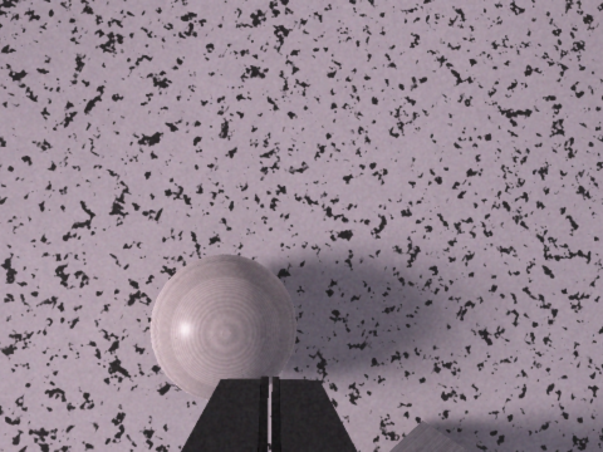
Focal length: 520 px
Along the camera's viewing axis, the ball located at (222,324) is 171 mm out.
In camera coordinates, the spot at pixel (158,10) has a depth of 234 mm.
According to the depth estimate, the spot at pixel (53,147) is 220 mm from the camera.
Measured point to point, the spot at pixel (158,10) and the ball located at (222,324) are 151 mm apart.
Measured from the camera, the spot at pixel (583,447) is 248 mm away.
